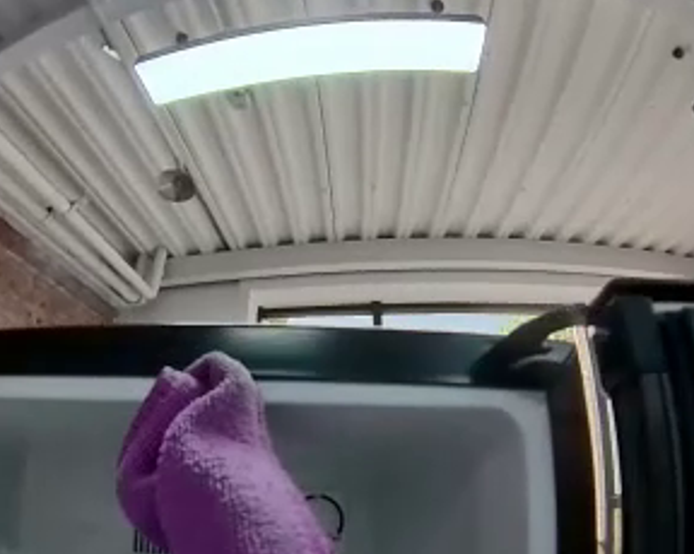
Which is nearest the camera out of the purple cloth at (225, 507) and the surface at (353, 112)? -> the purple cloth at (225, 507)
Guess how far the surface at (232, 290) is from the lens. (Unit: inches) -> around 104.1 in
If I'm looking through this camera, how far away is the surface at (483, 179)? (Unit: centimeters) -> around 223.1 cm
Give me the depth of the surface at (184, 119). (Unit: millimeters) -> around 1758 mm
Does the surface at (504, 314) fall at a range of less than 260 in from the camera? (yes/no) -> yes
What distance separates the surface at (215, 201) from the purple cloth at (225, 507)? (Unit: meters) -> around 2.384 m
